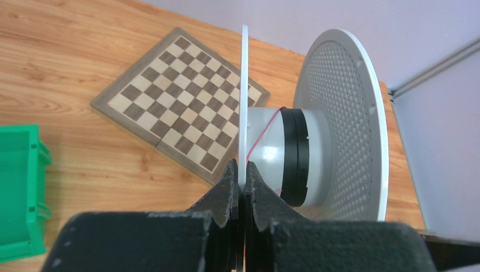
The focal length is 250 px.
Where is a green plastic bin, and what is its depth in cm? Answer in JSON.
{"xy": [17, 145], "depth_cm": 38.1}
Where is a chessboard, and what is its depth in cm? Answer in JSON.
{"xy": [170, 100], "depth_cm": 51.4}
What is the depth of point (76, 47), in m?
0.504
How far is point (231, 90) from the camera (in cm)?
58.6
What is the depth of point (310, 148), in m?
0.164
